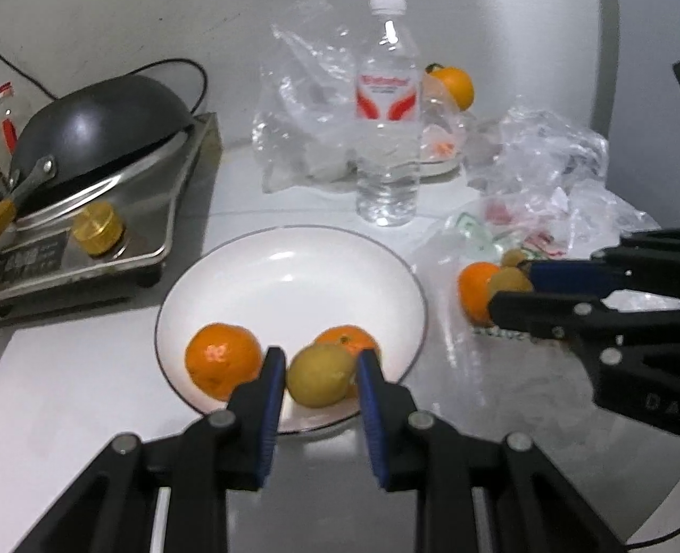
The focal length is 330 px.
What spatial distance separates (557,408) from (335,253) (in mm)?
206

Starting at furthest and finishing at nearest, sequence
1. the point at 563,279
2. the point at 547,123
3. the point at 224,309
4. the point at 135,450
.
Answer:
the point at 547,123 → the point at 224,309 → the point at 563,279 → the point at 135,450

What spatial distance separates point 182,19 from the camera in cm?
39.3

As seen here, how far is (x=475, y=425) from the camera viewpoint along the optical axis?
16.6 centimetres

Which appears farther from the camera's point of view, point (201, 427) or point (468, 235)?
point (468, 235)

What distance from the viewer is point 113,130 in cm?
27.7

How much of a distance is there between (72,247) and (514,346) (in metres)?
0.354

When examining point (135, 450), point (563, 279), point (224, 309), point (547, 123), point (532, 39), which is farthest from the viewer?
point (532, 39)

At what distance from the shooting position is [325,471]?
0.498ft

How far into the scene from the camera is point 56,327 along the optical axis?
8.79 inches

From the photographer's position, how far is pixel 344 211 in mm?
358

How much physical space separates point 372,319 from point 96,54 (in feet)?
2.204

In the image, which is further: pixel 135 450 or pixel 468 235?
pixel 468 235

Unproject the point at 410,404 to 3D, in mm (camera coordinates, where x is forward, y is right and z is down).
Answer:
(88, 21, 37)

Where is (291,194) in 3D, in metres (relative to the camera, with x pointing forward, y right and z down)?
(0.394, -0.060, -0.102)

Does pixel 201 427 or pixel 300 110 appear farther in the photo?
pixel 300 110

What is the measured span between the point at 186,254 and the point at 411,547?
31.0 cm

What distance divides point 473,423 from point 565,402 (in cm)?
7.4

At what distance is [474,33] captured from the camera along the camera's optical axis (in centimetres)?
50.1

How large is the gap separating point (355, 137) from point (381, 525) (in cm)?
30.7

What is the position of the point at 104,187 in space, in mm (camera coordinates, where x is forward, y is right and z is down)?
(248, -227, -88)

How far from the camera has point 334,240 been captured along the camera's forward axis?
0.266 m

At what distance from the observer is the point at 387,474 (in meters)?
0.064
